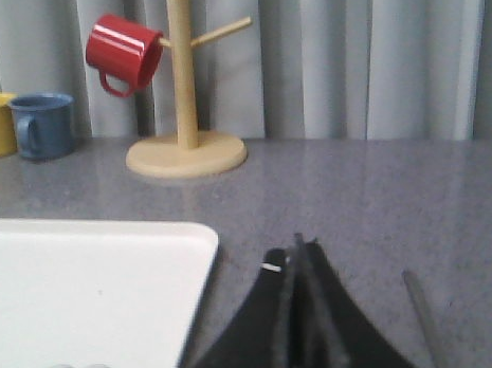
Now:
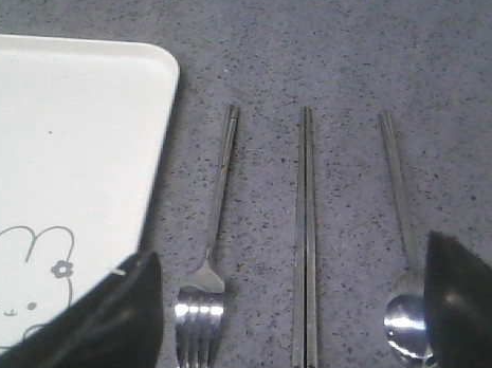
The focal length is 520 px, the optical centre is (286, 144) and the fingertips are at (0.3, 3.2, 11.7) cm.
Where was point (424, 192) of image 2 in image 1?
[456, 336]
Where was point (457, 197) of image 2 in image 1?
[489, 339]
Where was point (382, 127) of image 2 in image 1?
[407, 284]
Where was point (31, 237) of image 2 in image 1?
out of view
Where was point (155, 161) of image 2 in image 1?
[192, 311]
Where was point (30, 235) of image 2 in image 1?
out of view
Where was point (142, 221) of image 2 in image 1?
[177, 361]
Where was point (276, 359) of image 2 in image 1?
out of view
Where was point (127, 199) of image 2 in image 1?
[165, 343]
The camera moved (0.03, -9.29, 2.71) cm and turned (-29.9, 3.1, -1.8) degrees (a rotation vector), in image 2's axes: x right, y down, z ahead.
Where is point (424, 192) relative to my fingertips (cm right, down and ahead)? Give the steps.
Same point in image 1: (456, 336)
Lens distortion: small
With the camera's turn undone = (456, 336) rotated by (29.9, -3.1, 1.8) degrees = (416, 59)
Disparity in y = 59 − 192 = -133 px
Pixels from centre = 59 − 144 = -85 px
Depth = (focal length × move down − pixels from centre × move ahead) / disparity = (520 × (-9.29) − (-85) × 2.71) / (-133) = (-4830.8 − (-230.35)) / (-133) = -4600.45 / (-133) = 34.6 cm
Right of the camera = (x − centre x) × depth / focal length = (424 − 286) × 34.6 / 520 = 9.2 cm
Down from the camera = (y − centre y) × depth / focal length = (192 − 144) × 34.6 / 520 = 3.2 cm
From the fingertips = (right, down, depth) − fingertips = (9.2, 3.2, 34.6) − (0.3, 3.2, 11.7) = (8.9, 0.0, 22.9) cm
Between the fingers? no
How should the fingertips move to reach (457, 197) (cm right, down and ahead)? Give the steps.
Same point in image 1: (489, 339)
Lens distortion: small
With the camera's turn undone = (489, 339) rotated by (29.9, -3.1, 1.8) degrees = (445, 63)
Disparity in y = 63 − 197 = -134 px
Pixels from centre = 63 − 144 = -81 px
Depth = (focal length × move down − pixels from centre × move ahead) / disparity = (520 × (-9.29) − (-81) × 2.71) / (-134) = (-4830.8 − (-219.51)) / (-134) = -4611.29 / (-134) = 34.4 cm
Right of the camera = (x − centre x) × depth / focal length = (457 − 286) × 34.4 / 520 = 11.3 cm
Down from the camera = (y − centre y) × depth / focal length = (197 − 144) × 34.4 / 520 = 3.5 cm
From the fingertips = (right, down, depth) − fingertips = (11.3, 3.5, 34.4) − (0.3, 3.2, 11.7) = (11.0, 0.3, 22.7) cm
Between the fingers? no
